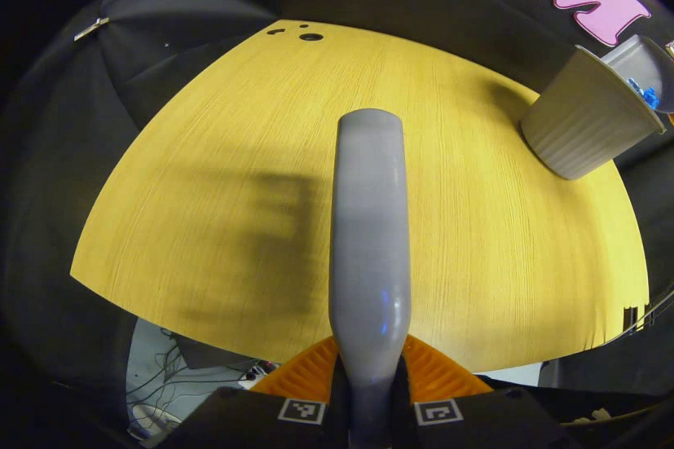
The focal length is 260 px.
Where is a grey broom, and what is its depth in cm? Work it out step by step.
Location: (370, 230)
Edge pixels: (329, 308), (411, 308)
Span in the image = 411 - 329 = 82 px
Physical span ≈ 3.4 cm
Depth = focal length · physical span / span in the image = 260 · 3.4 / 82 = 10.8 cm
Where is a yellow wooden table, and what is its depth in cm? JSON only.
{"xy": [504, 262], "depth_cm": 30.0}
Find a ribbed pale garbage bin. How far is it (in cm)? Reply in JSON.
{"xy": [581, 128], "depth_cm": 30.5}
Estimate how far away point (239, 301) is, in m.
0.213
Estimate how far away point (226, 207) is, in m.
0.250
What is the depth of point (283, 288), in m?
0.230
